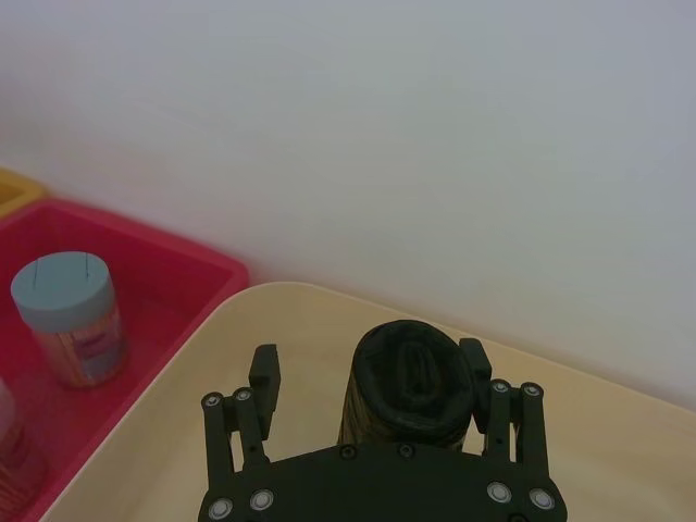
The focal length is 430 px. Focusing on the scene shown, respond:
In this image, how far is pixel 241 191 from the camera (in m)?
0.276

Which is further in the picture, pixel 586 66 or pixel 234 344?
pixel 234 344

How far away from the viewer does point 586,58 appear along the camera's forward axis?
0.170 meters

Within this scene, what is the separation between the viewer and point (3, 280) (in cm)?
30.0

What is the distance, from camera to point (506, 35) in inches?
6.88

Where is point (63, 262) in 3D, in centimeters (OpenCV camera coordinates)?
(-17.1, 0.1, 25.3)

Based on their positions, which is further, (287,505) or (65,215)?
(65,215)

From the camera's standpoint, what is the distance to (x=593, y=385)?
0.778 ft

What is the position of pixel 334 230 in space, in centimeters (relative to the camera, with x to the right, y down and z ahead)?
(-1.0, -1.9, 26.5)

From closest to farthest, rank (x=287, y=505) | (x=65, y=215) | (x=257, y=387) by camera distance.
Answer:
(x=287, y=505) < (x=257, y=387) < (x=65, y=215)

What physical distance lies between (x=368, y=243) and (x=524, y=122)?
0.360ft

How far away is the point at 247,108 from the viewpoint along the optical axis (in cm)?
23.9

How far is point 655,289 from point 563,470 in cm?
12.6

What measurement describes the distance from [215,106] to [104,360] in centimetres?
17.6

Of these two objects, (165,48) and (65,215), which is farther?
(65,215)

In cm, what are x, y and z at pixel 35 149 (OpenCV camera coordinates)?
(-24.0, -8.5, 32.3)

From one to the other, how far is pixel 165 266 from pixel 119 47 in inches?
5.70

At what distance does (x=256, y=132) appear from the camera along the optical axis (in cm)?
24.6

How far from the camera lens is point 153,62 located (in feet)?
0.803

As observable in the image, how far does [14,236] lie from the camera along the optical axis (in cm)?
29.8

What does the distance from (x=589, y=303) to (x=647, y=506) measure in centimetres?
12.9

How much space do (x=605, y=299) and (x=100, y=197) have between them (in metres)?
0.355

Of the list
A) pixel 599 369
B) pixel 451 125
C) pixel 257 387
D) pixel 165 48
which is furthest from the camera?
pixel 599 369
